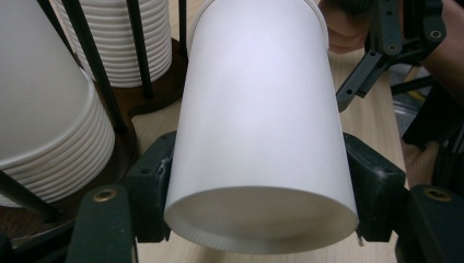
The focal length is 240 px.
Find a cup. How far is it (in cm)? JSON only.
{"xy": [257, 126], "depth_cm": 5.9}
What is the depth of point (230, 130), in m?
0.060
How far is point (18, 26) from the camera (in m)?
0.084
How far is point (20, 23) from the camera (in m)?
0.084
